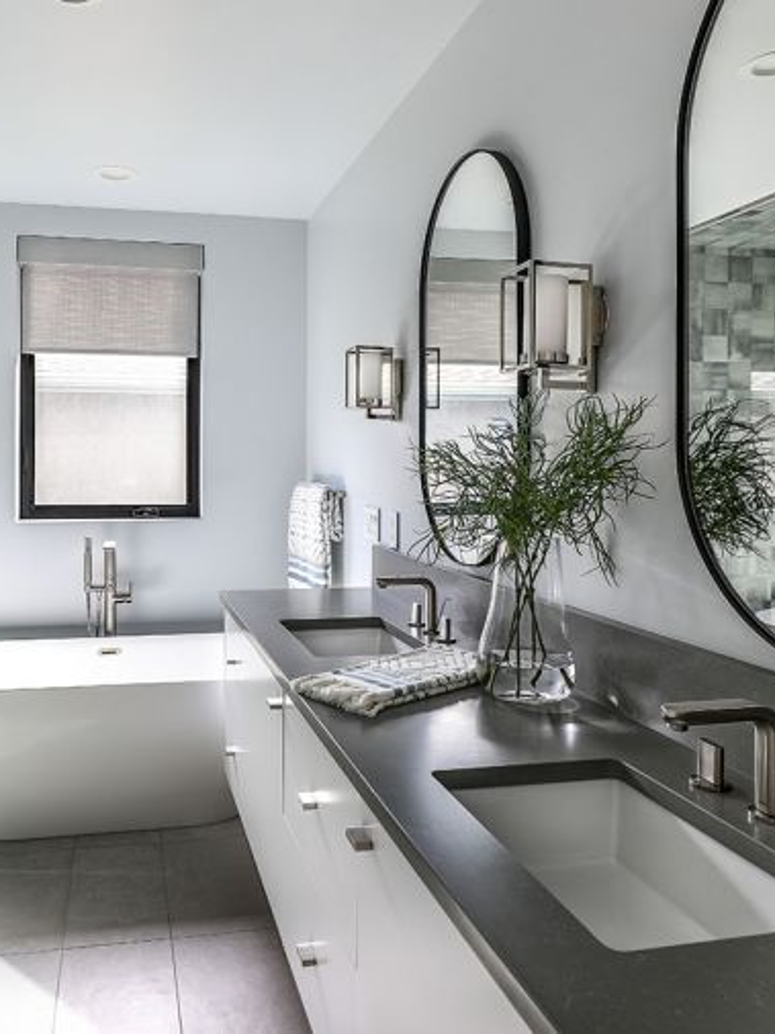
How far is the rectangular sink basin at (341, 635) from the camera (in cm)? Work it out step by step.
Edge pixels: (300, 644), (415, 640)
Physical size ≈ 31.6 cm
Size in the image = √((415 − 300)² + (644 − 640)²) = 115 px
Focal length ≈ 1080 px
Depth = focal length × physical size ÷ size in the image = 1080 × 31.6 ÷ 115 = 296.8 cm
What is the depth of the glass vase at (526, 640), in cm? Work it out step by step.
Edge pixels: (505, 547), (525, 706)
Physical size ≈ 28.8 cm
Size in the image = √((525 − 505)² + (706 − 547)²) = 160 px
Depth = focal length × physical size ÷ size in the image = 1080 × 28.8 ÷ 160 = 194.4 cm
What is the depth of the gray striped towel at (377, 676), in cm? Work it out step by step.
Edge pixels: (314, 701), (481, 656)
Physical size ≈ 31.9 cm
Size in the image = √((481 − 314)² + (701 − 656)²) = 173 px
Depth = focal length × physical size ÷ size in the image = 1080 × 31.9 ÷ 173 = 199.1 cm
